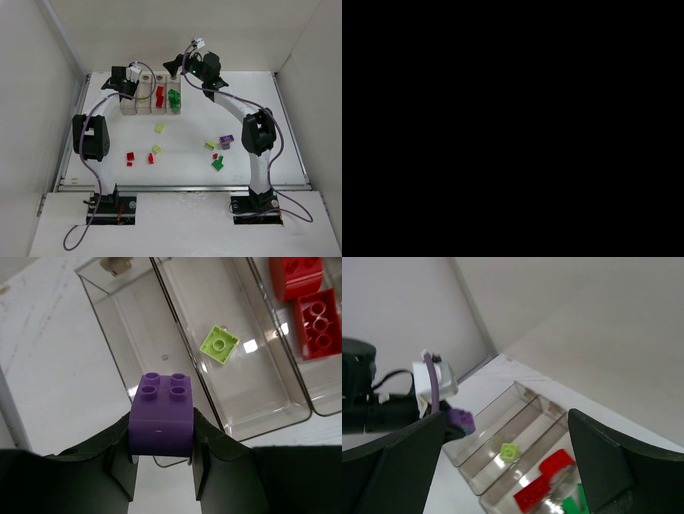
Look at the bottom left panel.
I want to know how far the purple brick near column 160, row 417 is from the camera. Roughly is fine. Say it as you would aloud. Ten centimetres.
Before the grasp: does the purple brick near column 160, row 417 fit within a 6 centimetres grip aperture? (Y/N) Y.
